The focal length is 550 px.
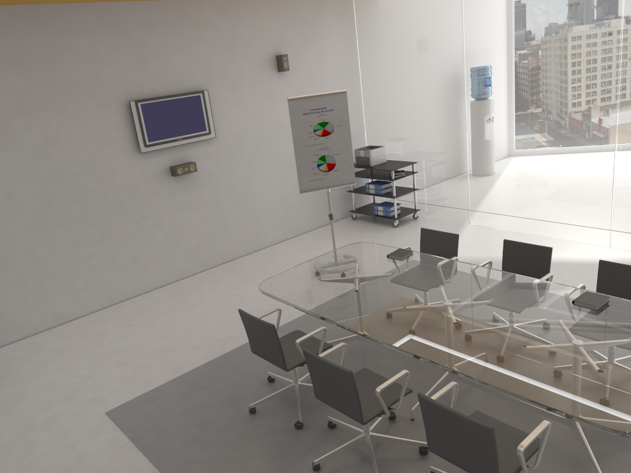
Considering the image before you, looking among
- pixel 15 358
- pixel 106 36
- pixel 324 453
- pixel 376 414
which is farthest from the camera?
pixel 106 36

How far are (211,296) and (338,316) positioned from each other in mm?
2837

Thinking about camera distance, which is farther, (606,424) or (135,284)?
(135,284)

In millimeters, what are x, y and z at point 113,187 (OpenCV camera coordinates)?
(-2292, -555, 6187)

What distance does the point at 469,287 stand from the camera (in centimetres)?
403

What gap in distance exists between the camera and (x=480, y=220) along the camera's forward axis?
7.50 m

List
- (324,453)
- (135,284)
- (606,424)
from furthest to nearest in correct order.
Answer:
(135,284) > (324,453) > (606,424)

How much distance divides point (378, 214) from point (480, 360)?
5120 millimetres

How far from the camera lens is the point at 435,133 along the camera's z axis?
7.66 meters

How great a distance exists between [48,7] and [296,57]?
3.19 metres

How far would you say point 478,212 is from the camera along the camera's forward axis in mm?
7495

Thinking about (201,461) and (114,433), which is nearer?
(201,461)

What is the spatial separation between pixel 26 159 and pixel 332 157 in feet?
10.4

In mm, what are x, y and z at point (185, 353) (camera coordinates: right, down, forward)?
(-1209, 1089, 5094)

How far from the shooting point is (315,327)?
17.3ft

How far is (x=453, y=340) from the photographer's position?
3.33 metres

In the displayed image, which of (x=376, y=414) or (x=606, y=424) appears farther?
(x=376, y=414)

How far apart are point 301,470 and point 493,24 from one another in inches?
218

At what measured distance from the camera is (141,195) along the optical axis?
6.42 m

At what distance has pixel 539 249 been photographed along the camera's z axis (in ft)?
14.5

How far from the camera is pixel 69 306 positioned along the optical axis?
239 inches

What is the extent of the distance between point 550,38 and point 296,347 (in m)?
4.69

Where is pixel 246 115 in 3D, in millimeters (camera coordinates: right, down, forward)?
(-904, -1594, 7192)
